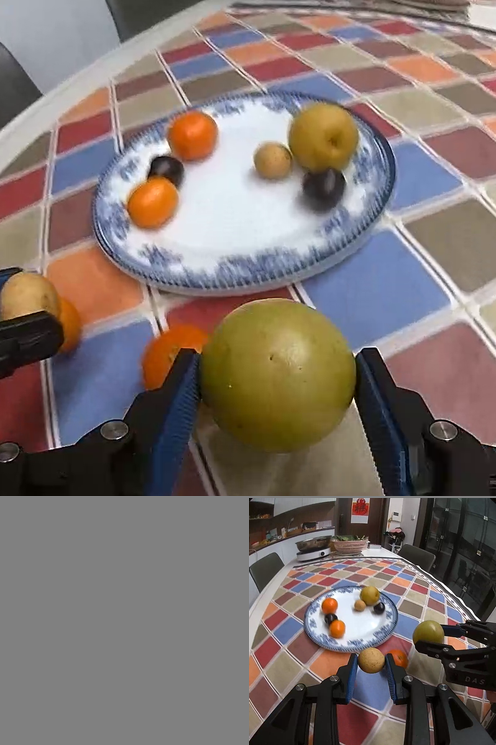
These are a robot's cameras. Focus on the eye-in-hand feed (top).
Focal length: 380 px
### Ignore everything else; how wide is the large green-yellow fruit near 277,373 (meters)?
about 0.047 m

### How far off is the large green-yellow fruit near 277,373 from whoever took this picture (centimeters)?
about 9.9 cm

